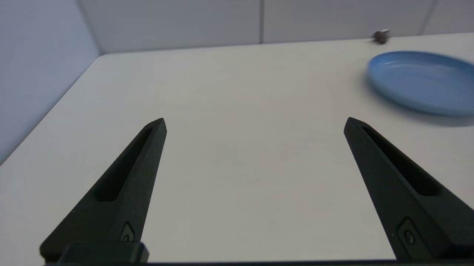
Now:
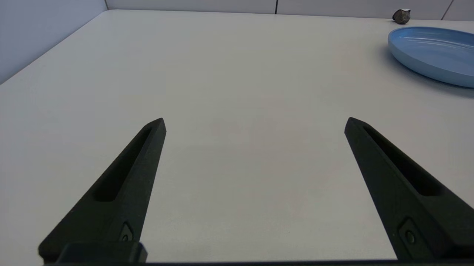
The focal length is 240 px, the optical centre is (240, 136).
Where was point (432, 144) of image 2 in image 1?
hidden
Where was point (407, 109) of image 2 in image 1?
hidden
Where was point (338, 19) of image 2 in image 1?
[321, 43]
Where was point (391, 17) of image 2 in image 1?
[371, 36]
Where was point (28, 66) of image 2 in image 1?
[36, 127]
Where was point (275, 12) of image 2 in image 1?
[261, 42]
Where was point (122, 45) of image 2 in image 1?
[119, 93]
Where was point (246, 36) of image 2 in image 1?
[234, 72]
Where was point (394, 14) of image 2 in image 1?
[373, 34]
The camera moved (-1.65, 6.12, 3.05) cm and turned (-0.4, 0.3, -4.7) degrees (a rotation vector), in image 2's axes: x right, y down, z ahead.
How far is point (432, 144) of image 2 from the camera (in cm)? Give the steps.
Match in image 1: hidden, so can't triangulate
Depth by eye ≈ 25.6 cm
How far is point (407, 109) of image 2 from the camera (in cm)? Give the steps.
Match in image 1: hidden, so can't triangulate
Depth by eye ≈ 30.3 cm
